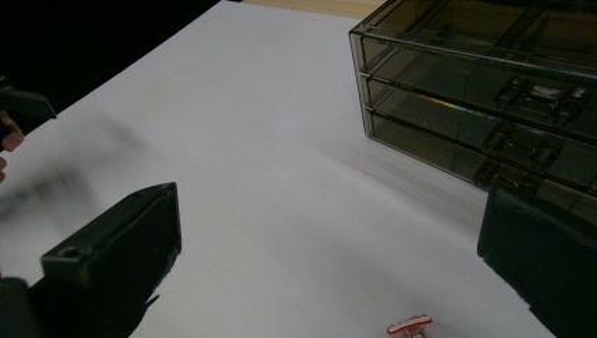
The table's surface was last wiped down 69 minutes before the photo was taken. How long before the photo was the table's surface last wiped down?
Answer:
69 minutes.
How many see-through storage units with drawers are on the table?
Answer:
There is one.
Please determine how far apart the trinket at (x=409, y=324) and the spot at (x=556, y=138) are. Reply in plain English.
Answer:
In the real scene, the trinket at (x=409, y=324) and the spot at (x=556, y=138) are separated by 5 inches, point to point.
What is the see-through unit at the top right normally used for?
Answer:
It is used for storing and sorting small items.
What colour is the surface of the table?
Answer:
White or pale grey.
